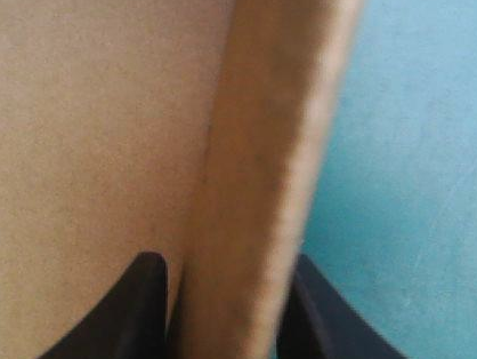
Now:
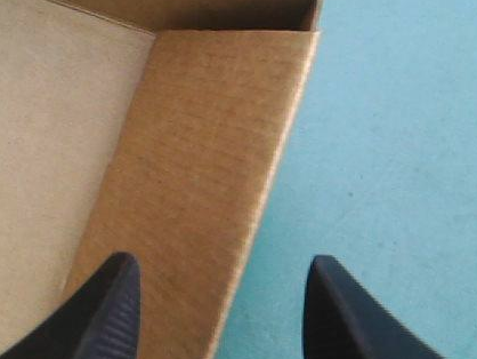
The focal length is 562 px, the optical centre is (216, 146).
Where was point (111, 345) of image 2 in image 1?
on the gripper
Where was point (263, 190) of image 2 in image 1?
moved
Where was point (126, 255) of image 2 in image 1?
on the gripper
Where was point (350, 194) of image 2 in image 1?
out of view
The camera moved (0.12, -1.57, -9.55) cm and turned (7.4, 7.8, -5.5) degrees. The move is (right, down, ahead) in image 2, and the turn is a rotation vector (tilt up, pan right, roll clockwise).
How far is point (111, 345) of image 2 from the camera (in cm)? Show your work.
Match in image 1: it moves with the camera, so can't triangulate
Depth by eye ~ 9.4 cm
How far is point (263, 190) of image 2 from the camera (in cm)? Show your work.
Match in image 1: it moved, so can't triangulate
Depth by eye ~ 14.2 cm
